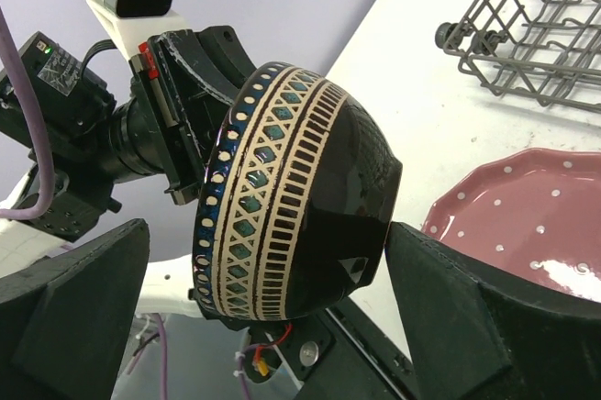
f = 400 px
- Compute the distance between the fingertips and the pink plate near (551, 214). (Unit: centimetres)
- Estimated at 28.5 centimeters.
